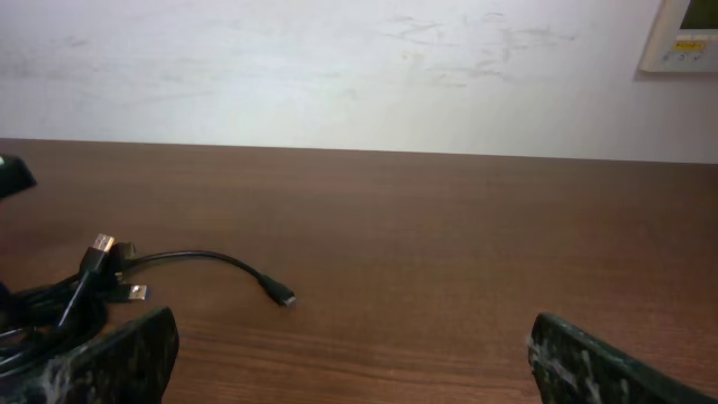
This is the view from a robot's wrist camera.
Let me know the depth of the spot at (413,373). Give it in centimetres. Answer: Around 26.9 cm.
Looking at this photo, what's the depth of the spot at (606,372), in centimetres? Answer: Its depth is about 6.9 cm.
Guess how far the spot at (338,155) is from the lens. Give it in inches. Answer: Looks like 24.3 in.
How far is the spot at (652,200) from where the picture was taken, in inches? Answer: I'd say 19.1 in.
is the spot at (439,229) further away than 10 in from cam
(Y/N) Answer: Y
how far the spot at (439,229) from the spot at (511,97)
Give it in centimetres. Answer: 27.8 cm
